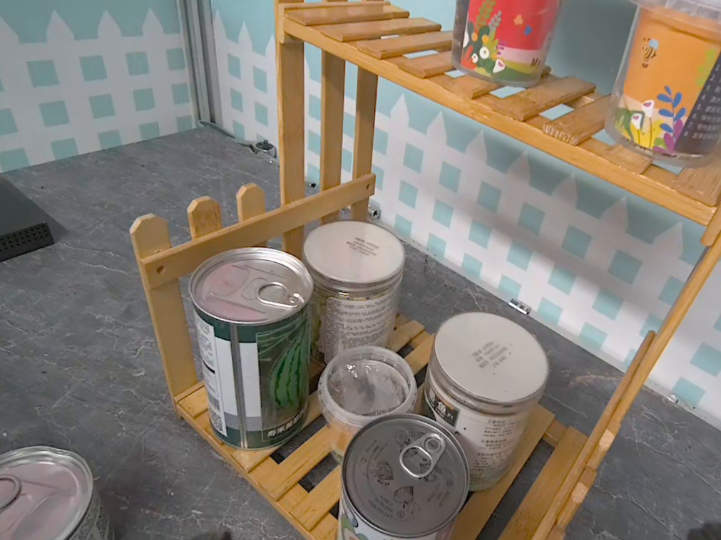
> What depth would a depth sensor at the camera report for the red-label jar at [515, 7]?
roughly 9.4 inches
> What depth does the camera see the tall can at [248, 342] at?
roughly 12.5 inches
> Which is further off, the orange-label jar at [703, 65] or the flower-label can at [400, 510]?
the flower-label can
